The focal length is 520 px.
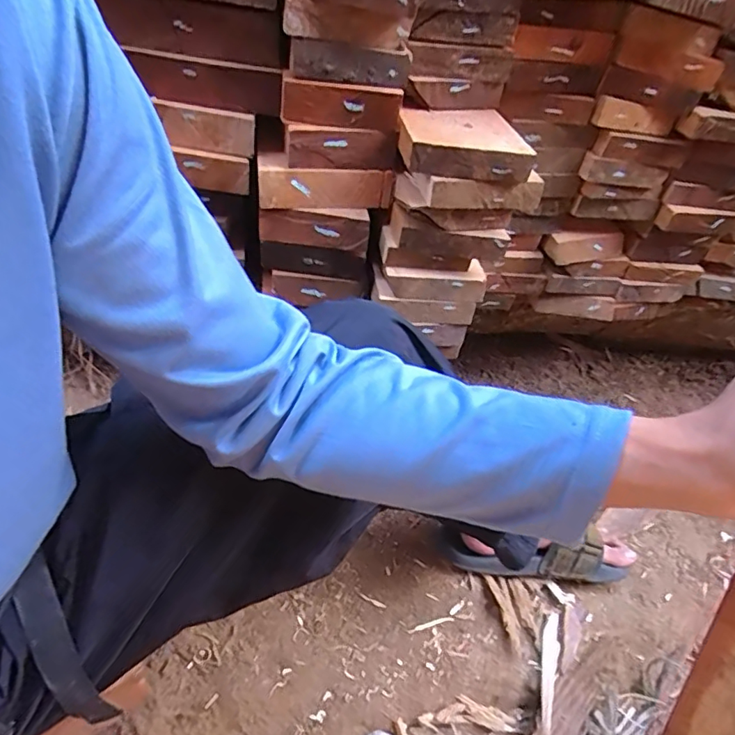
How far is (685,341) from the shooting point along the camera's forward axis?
103.2 centimetres

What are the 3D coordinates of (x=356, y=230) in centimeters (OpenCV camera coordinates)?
(-1.2, -15.4, 58.6)

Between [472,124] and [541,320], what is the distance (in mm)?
452

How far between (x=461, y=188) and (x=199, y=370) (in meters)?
0.364

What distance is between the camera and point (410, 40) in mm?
523

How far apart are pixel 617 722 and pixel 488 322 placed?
59.0 centimetres

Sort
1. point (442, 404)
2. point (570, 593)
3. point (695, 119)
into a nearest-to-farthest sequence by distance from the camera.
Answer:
1. point (442, 404)
2. point (695, 119)
3. point (570, 593)

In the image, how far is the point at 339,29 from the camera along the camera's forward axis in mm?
477

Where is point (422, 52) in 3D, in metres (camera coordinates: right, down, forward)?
(0.056, -0.323, 0.532)

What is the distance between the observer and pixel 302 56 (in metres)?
0.492

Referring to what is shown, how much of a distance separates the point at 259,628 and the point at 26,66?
0.618m

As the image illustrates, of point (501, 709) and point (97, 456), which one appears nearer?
point (97, 456)

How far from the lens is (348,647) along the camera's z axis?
64.5cm

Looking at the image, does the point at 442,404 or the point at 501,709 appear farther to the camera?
the point at 501,709

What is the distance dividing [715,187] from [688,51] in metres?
0.191

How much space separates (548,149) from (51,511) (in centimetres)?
64.6

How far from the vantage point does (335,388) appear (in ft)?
1.026

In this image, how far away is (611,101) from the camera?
616mm

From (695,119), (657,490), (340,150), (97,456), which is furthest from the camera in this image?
(695,119)

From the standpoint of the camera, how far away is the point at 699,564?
0.827 meters

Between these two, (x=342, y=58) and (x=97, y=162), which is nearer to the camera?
(x=97, y=162)

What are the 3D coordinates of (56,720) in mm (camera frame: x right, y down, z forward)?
(-223, 253, 372)

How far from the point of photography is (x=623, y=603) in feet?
2.380
